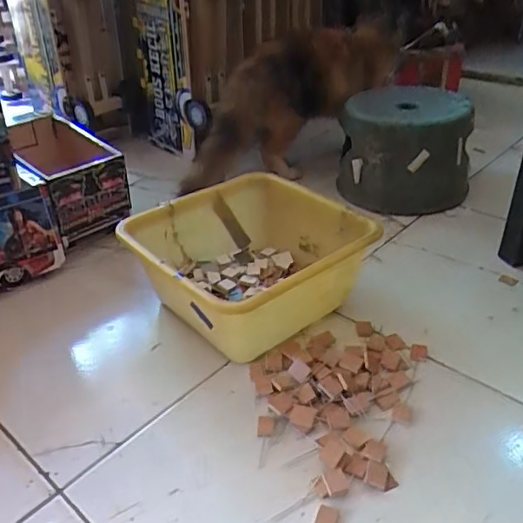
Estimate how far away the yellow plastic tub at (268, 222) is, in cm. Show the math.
Edge pixels: (162, 304), (335, 201)
Real size ≈ 27.7 cm
Apparent size = √((335 − 162)² + (304 − 201)²) = 201 px
Focal length ≈ 550 px
Distance = focal length × real size / apparent size = 550 × 27.7 / 201 = 75.8 cm
